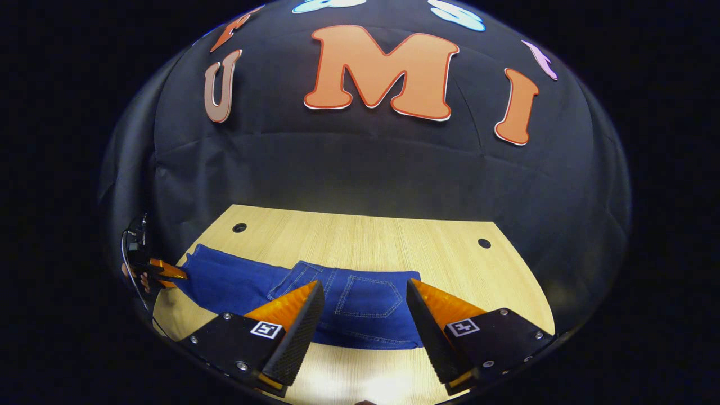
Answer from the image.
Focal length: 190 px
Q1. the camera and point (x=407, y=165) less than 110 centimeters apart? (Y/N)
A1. Y

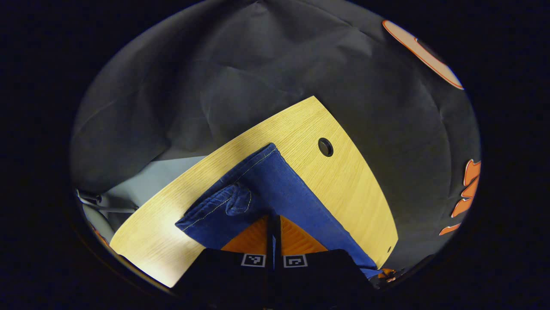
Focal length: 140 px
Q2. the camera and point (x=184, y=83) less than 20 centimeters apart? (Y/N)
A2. N

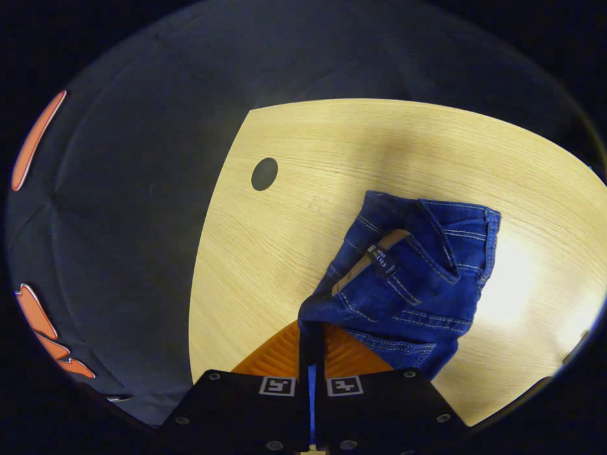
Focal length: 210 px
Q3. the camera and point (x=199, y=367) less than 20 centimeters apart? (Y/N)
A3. N

